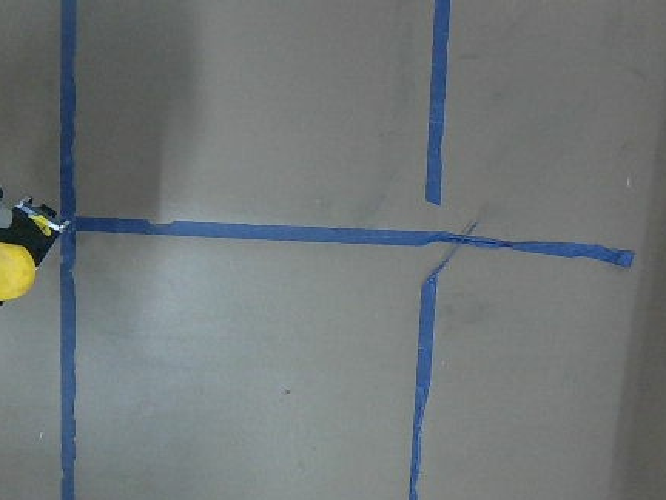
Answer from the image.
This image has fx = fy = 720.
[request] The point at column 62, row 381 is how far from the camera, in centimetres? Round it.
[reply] 50 cm
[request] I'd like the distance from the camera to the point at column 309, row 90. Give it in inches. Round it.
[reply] 19 in
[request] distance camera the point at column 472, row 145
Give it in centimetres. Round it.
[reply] 47 cm
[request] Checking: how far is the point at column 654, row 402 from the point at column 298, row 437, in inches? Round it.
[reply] 10 in
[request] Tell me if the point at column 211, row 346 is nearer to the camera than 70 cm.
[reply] Yes
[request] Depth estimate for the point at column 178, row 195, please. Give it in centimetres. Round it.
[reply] 49 cm
